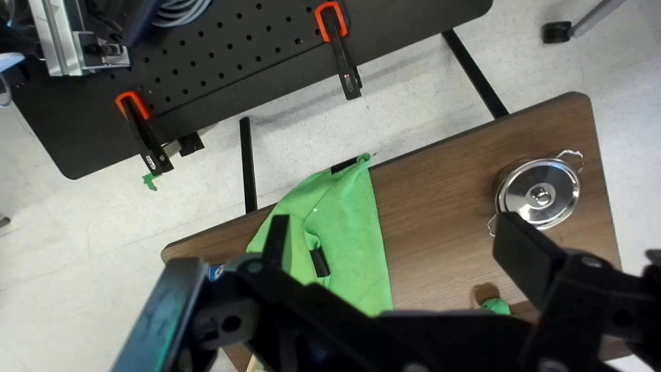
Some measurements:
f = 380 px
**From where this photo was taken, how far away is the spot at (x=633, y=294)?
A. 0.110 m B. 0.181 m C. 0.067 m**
A

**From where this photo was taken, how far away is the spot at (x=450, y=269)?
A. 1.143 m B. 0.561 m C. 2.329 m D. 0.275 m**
B

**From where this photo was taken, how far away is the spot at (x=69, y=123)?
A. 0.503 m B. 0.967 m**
A

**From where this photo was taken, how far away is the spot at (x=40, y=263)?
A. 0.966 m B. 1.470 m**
B

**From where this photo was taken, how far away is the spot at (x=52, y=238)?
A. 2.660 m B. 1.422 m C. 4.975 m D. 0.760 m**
B

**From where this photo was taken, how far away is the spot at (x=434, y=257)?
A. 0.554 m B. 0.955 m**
A

